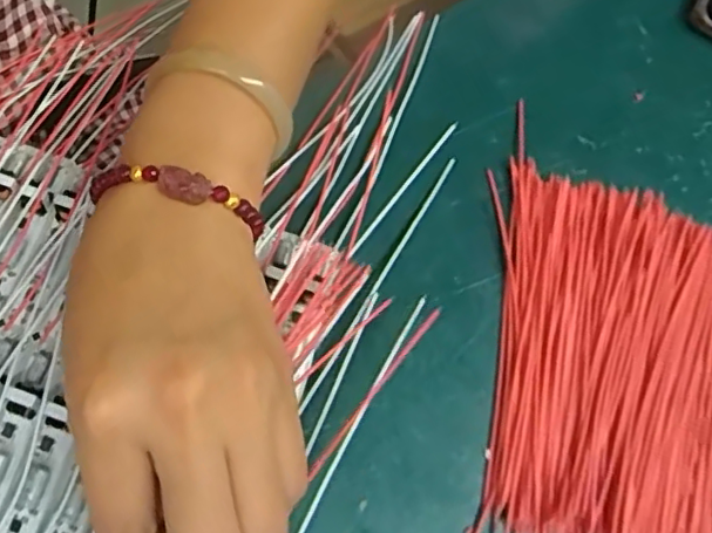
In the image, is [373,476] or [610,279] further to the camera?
[610,279]

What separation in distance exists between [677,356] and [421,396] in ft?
0.34

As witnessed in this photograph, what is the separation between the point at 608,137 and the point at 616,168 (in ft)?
0.05

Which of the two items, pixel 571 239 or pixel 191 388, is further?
pixel 571 239

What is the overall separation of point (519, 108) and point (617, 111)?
0.170ft

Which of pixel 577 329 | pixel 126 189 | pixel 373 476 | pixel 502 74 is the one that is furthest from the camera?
pixel 502 74

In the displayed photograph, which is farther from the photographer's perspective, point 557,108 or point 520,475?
point 557,108

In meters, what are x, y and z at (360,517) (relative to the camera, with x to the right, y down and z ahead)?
(-0.002, 0.089, 0.266)

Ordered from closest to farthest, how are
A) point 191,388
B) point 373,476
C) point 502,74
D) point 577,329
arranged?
point 191,388 → point 373,476 → point 577,329 → point 502,74

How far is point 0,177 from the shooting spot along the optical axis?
0.818 ft

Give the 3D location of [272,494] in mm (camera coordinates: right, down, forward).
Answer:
(-26, 63, 202)

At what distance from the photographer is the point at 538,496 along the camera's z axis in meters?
0.28

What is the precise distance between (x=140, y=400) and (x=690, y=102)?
0.32m

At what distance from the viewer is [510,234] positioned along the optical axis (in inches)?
12.55

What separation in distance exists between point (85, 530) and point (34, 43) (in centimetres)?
21.5

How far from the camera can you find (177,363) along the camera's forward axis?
0.594 ft

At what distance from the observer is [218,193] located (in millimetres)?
223

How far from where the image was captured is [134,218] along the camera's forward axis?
0.21 metres

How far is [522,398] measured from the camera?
0.29 meters

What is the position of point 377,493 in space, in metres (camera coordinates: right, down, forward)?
(0.004, 0.081, 0.271)

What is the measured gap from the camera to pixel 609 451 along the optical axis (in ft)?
0.95

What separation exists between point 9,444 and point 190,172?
121 millimetres

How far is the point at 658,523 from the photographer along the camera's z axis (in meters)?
0.29
